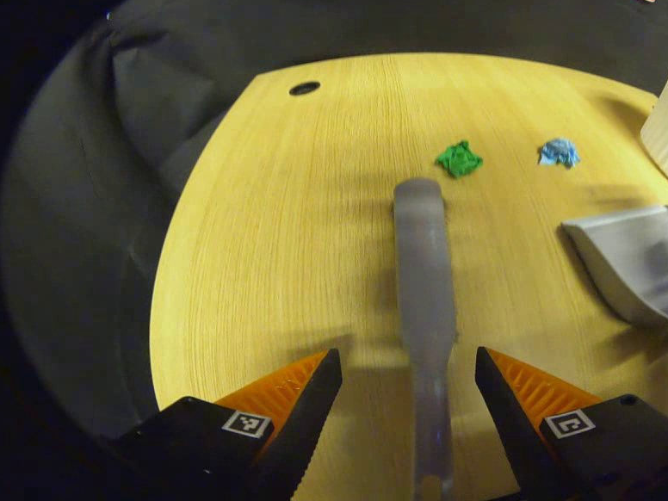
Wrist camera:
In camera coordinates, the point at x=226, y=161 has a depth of 334 millimetres.
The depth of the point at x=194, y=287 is 250 millimetres.
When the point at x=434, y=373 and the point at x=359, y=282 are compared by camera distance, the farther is the point at x=359, y=282.
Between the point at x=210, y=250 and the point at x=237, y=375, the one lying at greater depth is the point at x=210, y=250.
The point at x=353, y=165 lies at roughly 278 millimetres from the camera.
